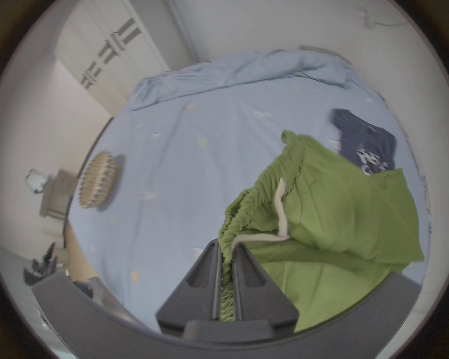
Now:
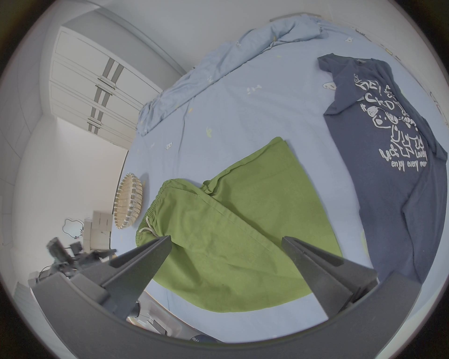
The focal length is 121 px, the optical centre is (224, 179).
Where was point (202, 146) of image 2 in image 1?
[190, 153]
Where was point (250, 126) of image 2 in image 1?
[244, 154]
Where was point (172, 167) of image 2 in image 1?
[153, 162]
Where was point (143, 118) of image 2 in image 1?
[138, 91]
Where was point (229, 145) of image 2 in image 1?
[219, 165]
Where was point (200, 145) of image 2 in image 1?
[189, 151]
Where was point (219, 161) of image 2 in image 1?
[203, 177]
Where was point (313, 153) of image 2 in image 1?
hidden
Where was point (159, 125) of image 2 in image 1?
[152, 107]
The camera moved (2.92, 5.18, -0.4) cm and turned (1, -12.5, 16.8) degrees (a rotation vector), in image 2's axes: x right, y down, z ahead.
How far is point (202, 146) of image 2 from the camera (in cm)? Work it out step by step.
Same point in image 1: (190, 153)
Lens distortion: small
With the camera's turn undone = (190, 153) rotated by (-1, 12.5, -16.8) degrees = (212, 163)
Disparity in y = 163 - 146 = 17 px
Pixels from centre = 163 - 179 = -16 px
Depth = (focal length * move down - pixels from centre * move ahead) / disparity = (121 * 5.18 - (-16) * (-0.4)) / 17 = (626.78 - 6.4) / 17 = 620.38 / 17 = 36.5 cm
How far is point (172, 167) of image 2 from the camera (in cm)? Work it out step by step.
Same point in image 1: (153, 162)
Lens distortion: too large to triangulate
Estimated depth: about 41.9 cm
